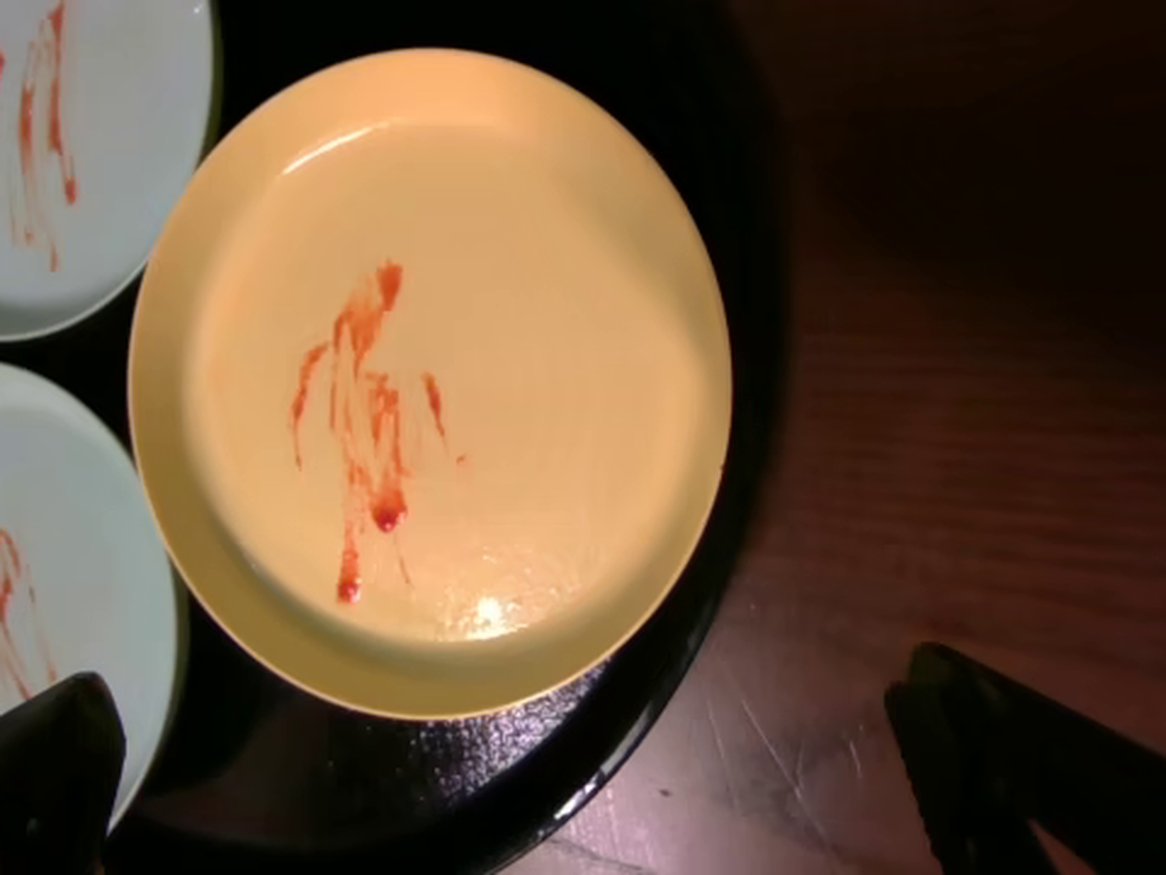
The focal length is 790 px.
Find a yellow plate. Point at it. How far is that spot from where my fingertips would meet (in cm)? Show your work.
Where the fingertips would meet: pixel (484, 723), depth: about 9.5 cm
Yellow plate: pixel (431, 348), depth: about 22.8 cm
Ahead = object depth - fingertip depth = 22.8 - 9.5 = 13.3 cm
Right of the fingertips: about -1.6 cm
Down from the fingertips: about -5.9 cm
Total distance = sqrt(ahead^2 + right^2 + down^2) = sqrt(13.3^2 + (-1.6)^2 + (-5.9)^2) = 14.6 cm
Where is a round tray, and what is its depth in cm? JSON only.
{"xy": [302, 786], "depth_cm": 25.2}
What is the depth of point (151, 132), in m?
0.251
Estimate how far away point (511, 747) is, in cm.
22.7
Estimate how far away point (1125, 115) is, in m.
0.177
